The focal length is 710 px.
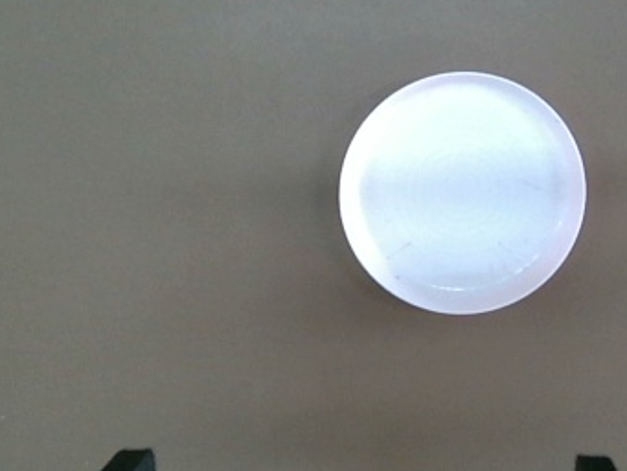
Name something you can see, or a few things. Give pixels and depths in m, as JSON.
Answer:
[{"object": "empty pale pink plate", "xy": [462, 192], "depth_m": 0.533}]

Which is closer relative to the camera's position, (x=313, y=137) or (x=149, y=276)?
(x=313, y=137)

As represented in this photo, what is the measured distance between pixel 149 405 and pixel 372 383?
0.185 meters

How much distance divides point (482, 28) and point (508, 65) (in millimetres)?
33

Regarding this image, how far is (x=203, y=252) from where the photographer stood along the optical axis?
57.8 centimetres

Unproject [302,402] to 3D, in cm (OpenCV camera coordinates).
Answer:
(-0.7, 13.7, 59.8)

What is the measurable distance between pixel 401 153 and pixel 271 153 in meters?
0.100

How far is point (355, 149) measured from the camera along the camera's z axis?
526 mm

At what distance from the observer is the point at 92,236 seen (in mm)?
587

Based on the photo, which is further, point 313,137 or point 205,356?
point 205,356

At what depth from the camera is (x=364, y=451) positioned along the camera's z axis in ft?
1.975

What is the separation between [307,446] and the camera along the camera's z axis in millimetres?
607

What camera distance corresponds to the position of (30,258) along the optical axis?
598 mm

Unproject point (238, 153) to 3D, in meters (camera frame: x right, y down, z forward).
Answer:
(-0.056, -0.063, 0.555)

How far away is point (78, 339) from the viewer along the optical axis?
610 mm

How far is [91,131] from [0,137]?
70 millimetres

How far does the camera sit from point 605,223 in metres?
0.529

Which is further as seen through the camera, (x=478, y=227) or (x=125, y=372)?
(x=125, y=372)
